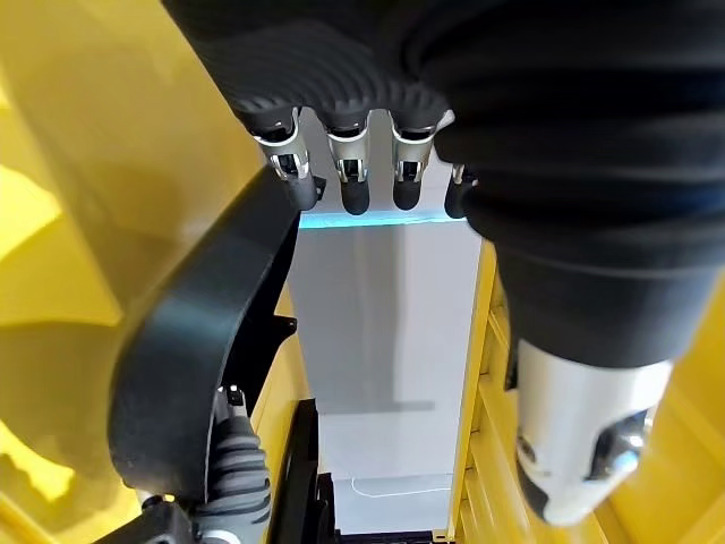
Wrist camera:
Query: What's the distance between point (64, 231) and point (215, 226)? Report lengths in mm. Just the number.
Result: 62
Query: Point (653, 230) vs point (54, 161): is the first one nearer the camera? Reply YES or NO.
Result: YES
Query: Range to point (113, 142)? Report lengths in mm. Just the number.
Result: 170
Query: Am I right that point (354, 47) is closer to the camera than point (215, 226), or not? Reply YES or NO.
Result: YES
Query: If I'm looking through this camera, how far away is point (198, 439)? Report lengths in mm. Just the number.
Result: 130
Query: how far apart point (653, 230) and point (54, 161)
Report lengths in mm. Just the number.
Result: 196
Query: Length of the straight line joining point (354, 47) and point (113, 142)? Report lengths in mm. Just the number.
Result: 161
